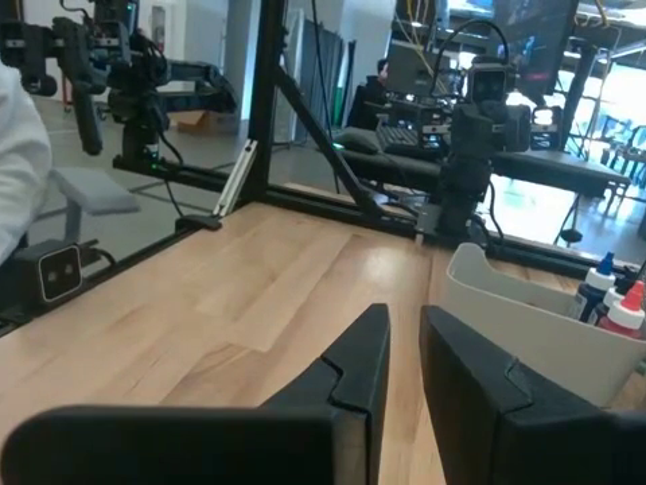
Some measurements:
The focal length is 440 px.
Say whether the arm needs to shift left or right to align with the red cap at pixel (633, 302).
Right
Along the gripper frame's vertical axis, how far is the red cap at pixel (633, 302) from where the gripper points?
Down by 12.8 centimeters
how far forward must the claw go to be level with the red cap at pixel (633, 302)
24.9 centimeters
